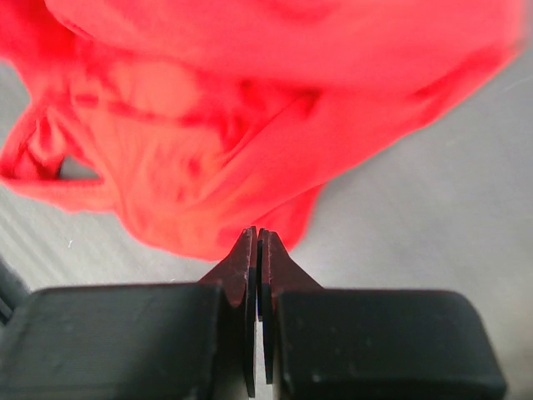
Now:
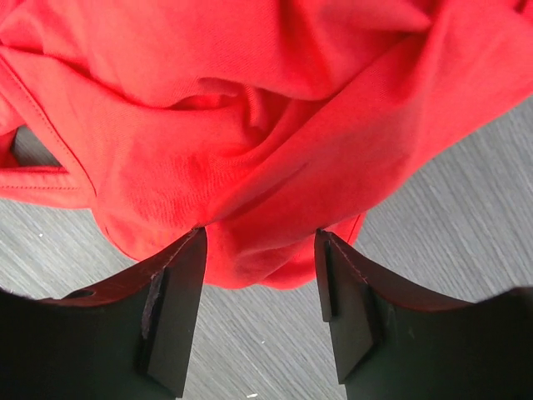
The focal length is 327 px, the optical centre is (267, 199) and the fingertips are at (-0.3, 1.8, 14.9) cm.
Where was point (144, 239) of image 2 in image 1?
[153, 226]
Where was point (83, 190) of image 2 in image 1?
[112, 194]
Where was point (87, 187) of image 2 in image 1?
[115, 191]
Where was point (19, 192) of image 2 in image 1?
[64, 199]
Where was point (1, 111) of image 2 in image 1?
[59, 143]
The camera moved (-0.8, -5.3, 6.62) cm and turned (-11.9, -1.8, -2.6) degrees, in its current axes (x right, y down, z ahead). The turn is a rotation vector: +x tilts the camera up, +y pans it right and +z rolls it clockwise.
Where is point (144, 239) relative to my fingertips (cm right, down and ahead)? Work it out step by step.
Same point in image 1: (153, 226)
Lens distortion: small
With the camera's turn undone = (153, 226) rotated by (11.9, 1.8, 2.6) degrees = (164, 153)
Shift in y = 153 - 239 = -86 px
Pixels from centre = 153 - 199 = -46 px
Depth = (focal length * move down - pixels from centre * move ahead) / shift = (327 * (-5.3) - (-46) * 6.62) / (-86) = (-1733.1 - (-304.52)) / (-86) = -1428.58 / (-86) = 16.6 cm
Right of the camera = (x - centre x) * depth / focal length = (144 - 267) * 16.6 / 327 = -6.2 cm
Down from the camera = (y - centre y) * depth / focal length = (239 - 199) * 16.6 / 327 = 2.0 cm
From the fingertips = (right, down, depth) - fingertips = (-6.2, 2.0, 16.6) - (-0.3, 1.8, 14.9) = (-5.9, 0.2, 1.7) cm
Between the fingers? no
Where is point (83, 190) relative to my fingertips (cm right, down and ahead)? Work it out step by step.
Same point in image 1: (112, 194)
Lens distortion: small
With the camera's turn undone = (112, 194) rotated by (11.9, 1.8, 2.6) degrees = (122, 118)
Shift in y = 118 - 190 = -72 px
Pixels from centre = 118 - 199 = -81 px
Depth = (focal length * move down - pixels from centre * move ahead) / shift = (327 * (-5.3) - (-81) * 6.62) / (-72) = (-1733.1 - (-536.22)) / (-72) = -1196.88 / (-72) = 16.6 cm
Right of the camera = (x - centre x) * depth / focal length = (83 - 267) * 16.6 / 327 = -9.3 cm
Down from the camera = (y - centre y) * depth / focal length = (190 - 199) * 16.6 / 327 = -0.5 cm
From the fingertips = (right, down, depth) - fingertips = (-9.3, -0.5, 16.6) - (-0.3, 1.8, 14.9) = (-9.0, -2.3, 1.7) cm
Between the fingers? no
